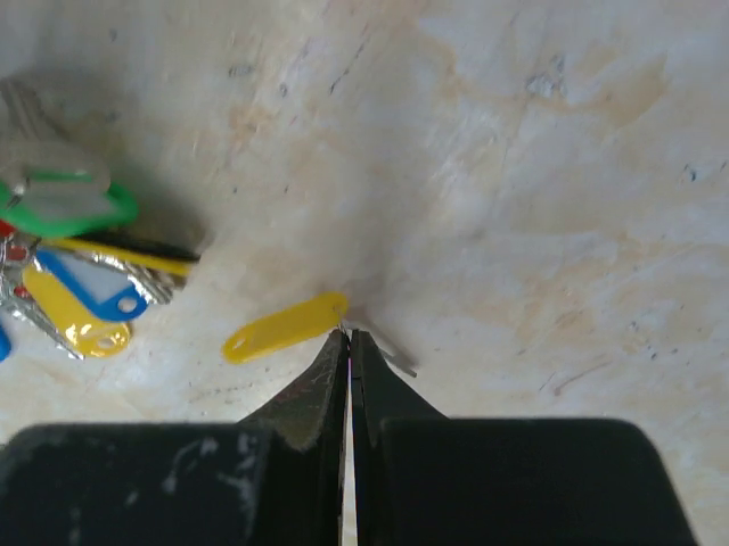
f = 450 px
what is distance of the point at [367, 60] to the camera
12.3 centimetres.
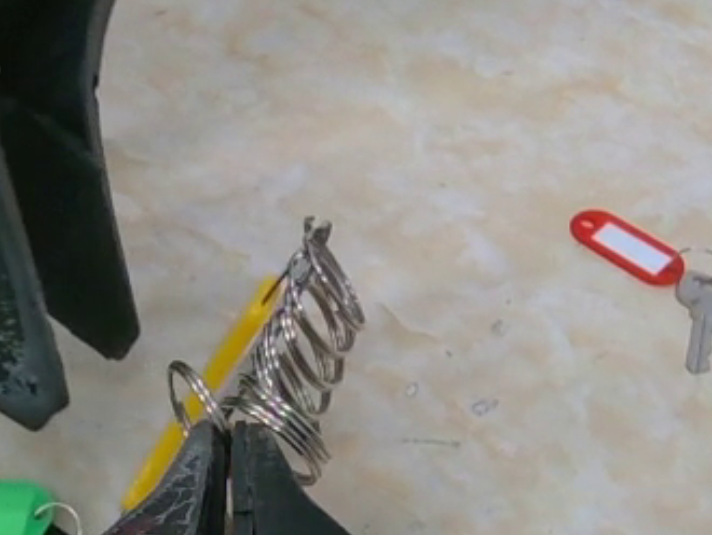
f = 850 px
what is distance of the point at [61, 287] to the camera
24.4 centimetres.
